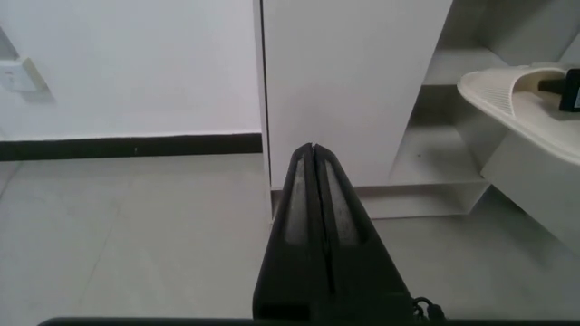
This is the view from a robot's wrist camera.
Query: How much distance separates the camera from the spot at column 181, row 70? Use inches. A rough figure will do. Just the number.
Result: 27
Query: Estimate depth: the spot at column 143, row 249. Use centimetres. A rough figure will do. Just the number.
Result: 65
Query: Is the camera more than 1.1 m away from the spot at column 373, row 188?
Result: No
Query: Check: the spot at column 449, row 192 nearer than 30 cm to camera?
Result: No
